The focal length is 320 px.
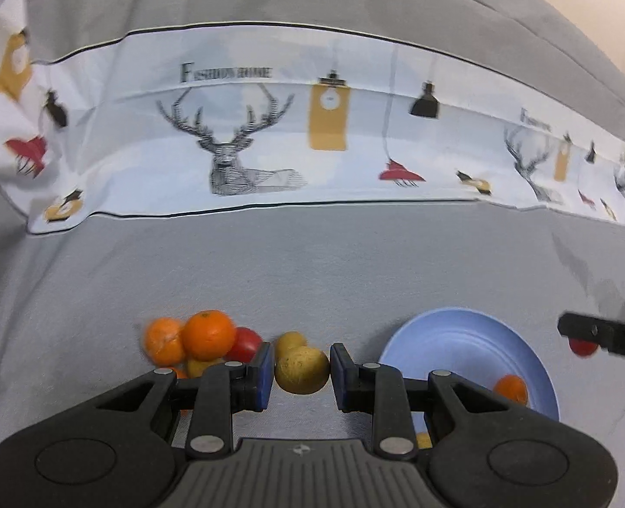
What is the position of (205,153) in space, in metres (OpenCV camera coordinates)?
(-0.150, -0.144, 0.426)

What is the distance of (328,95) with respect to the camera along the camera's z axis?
44.7 centimetres

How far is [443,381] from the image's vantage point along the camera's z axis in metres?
0.086

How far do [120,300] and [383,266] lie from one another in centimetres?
26.9

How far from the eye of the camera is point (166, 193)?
36.6cm

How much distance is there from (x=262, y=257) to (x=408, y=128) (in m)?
0.352

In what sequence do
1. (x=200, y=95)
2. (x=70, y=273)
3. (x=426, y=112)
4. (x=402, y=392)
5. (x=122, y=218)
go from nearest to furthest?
(x=402, y=392) < (x=70, y=273) < (x=122, y=218) < (x=200, y=95) < (x=426, y=112)

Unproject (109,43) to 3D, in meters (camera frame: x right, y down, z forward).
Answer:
(-0.267, -0.289, 0.300)

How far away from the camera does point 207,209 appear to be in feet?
1.181

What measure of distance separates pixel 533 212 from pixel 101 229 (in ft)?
2.192

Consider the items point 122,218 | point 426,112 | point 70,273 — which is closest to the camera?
point 70,273

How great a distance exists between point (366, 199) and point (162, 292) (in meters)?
0.274

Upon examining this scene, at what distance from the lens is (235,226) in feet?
1.141

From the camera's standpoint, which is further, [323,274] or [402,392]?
[323,274]

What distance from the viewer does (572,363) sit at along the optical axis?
285 millimetres

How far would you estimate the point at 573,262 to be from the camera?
1.325 ft

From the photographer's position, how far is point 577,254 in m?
0.415

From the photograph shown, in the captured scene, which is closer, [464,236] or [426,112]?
[464,236]

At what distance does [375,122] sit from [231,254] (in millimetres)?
328

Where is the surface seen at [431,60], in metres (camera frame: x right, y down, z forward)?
(0.196, -0.320, 0.438)

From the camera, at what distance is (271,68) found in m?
0.403

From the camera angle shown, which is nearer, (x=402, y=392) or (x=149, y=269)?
(x=402, y=392)

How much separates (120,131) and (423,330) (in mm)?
459
